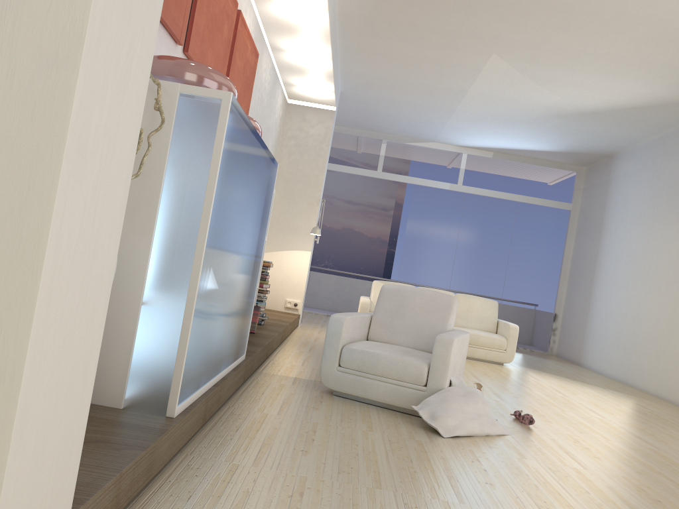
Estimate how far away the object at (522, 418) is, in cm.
441.4
